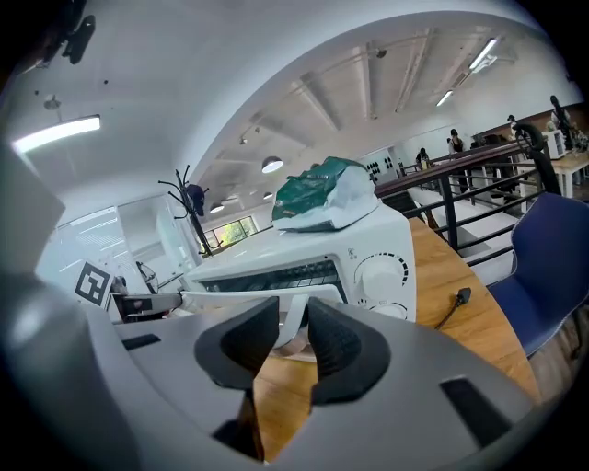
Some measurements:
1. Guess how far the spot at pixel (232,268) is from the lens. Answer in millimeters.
190 mm
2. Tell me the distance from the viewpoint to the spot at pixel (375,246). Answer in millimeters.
111 mm
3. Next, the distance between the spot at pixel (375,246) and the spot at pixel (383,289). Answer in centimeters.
4.2 cm
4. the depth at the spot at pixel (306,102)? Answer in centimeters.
285.2 cm
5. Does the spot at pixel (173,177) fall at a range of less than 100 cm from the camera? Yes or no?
no
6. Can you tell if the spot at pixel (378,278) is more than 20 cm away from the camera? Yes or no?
no
